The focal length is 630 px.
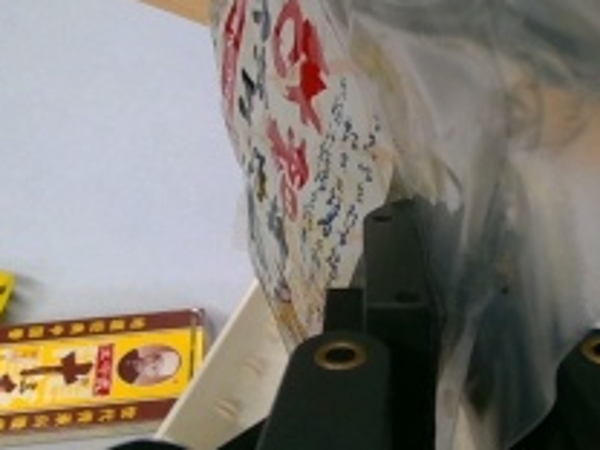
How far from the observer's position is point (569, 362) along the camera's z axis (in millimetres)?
67

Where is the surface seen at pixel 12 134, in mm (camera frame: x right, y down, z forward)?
(-196, -63, 461)

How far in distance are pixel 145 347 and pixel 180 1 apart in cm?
30.7

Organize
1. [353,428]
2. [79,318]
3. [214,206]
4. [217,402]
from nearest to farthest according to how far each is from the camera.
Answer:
[353,428]
[217,402]
[79,318]
[214,206]

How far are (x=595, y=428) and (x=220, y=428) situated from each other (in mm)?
290

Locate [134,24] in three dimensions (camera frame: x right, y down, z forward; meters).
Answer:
(-0.128, -0.157, 0.506)

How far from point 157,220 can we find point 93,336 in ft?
0.292

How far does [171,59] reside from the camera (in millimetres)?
483

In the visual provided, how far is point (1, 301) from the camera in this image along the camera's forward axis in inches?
15.07

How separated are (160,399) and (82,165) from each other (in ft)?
0.608

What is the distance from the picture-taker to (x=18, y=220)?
425 millimetres

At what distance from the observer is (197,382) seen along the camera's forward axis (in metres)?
0.303

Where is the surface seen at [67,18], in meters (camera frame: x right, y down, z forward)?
(-0.181, -0.163, 0.516)

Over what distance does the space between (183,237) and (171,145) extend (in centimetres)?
7.4

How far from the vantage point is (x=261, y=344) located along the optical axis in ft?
1.127

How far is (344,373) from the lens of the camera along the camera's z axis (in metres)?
0.067

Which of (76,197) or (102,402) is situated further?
(76,197)

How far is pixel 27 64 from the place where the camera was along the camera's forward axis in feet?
1.622

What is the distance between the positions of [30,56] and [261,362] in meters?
0.312

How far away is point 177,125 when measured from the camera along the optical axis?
451mm

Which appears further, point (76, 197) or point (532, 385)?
point (76, 197)

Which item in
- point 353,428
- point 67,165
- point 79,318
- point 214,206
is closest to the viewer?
point 353,428
